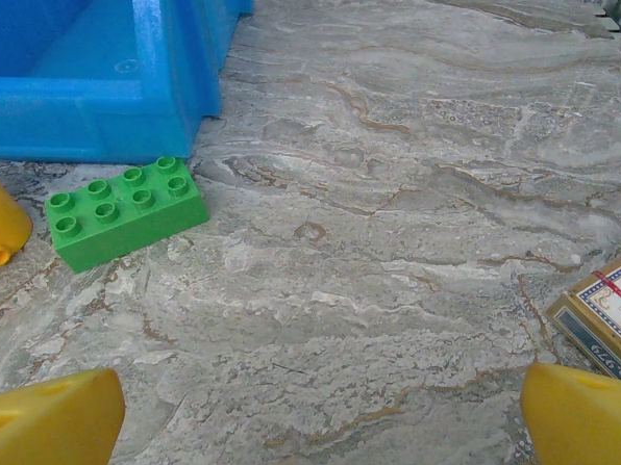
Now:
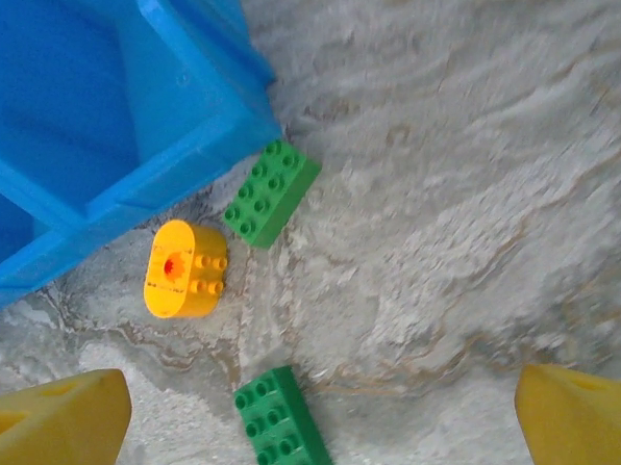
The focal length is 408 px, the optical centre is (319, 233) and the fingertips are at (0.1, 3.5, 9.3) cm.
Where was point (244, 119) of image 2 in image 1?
[159, 100]
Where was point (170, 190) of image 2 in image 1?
[10, 133]
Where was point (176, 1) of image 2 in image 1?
out of view
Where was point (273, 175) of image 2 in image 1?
[148, 188]
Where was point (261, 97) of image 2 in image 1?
[192, 120]
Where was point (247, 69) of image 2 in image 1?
[197, 86]
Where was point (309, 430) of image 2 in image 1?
out of view
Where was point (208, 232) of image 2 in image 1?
[15, 211]
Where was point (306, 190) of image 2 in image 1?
[174, 233]
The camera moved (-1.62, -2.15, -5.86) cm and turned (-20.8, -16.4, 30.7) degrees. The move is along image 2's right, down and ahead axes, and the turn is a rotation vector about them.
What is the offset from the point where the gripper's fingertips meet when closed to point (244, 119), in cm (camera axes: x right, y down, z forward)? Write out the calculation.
In image 1: (159, 100)
Lens distortion: small
Without the rotation = (159, 100) rotated by (20.8, 16.4, -30.7) degrees = (178, 21)
Shift in y = 21 - 119 = -98 px
Pixels from centre = 21 - 233 = -212 px
Depth = (focal length * move down - pixels from centre * move ahead) / shift = (408 * (-2.15) - (-212) * (-5.86)) / (-98) = (-877.2 - 1242.32) / (-98) = -2119.52 / (-98) = 21.6 cm
Right of the camera = (x - centre x) * depth / focal length = (244 - 319) * 21.6 / 408 = -4.0 cm
Down from the camera = (y - centre y) * depth / focal length = (119 - 233) * 21.6 / 408 = -6.0 cm
From the fingertips = (right, down, depth) - fingertips = (-4.0, -6.0, 21.6) - (0.1, 3.5, 9.3) = (-4.1, -9.5, 12.3) cm
Would closing now pinch that exact spot? no
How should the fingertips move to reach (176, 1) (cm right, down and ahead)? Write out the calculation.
In image 1: out of view, so can't triangulate
Depth ≈ 19.9 cm
Right of the camera ≈ -7.0 cm
Down from the camera ≈ -11.5 cm
From the fingertips = (right, down, depth) - fingertips = (-7.0, -11.5, 19.9) - (0.1, 3.5, 9.3) = (-7.1, -15.0, 10.6) cm
Would closing now pinch that exact spot? no
